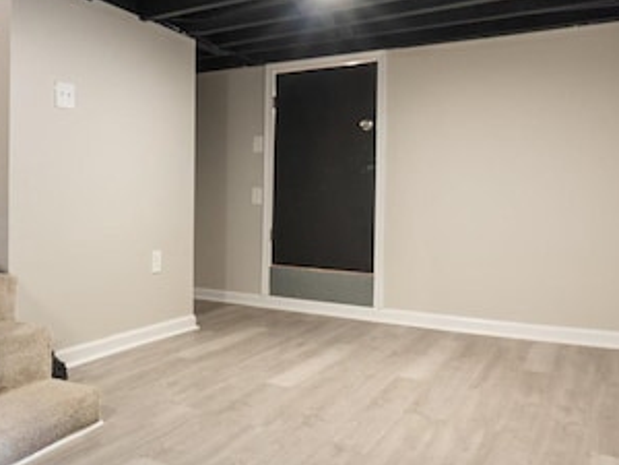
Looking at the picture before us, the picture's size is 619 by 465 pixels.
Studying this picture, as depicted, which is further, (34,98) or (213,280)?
(213,280)

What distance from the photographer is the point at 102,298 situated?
128 inches

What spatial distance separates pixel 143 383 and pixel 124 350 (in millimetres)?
611

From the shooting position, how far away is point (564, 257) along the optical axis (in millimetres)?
4328

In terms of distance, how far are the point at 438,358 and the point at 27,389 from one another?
243 centimetres

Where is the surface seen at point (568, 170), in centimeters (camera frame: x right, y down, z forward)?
(160, -41, 430)

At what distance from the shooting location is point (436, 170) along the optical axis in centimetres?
458

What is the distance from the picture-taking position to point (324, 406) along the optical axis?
2.74 m

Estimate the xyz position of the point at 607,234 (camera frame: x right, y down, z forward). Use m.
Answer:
(1.80, 0.01, 4.25)

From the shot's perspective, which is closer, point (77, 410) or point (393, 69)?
point (77, 410)

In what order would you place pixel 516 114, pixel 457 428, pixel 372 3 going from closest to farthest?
pixel 457 428 → pixel 372 3 → pixel 516 114

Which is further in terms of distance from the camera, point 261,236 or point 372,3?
point 261,236

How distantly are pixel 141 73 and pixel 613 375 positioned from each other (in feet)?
10.4

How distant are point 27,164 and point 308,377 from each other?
1819 millimetres

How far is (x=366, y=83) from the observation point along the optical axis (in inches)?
187

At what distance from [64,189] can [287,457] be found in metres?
1.77

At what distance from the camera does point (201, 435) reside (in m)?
2.28

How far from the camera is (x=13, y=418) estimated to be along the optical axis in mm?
1866

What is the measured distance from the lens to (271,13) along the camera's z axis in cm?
364

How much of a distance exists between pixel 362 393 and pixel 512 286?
6.15 ft

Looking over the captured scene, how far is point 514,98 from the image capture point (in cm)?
439

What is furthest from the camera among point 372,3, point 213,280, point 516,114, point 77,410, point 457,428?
point 213,280

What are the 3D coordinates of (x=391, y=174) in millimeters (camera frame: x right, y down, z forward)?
(563, -443, 4696)
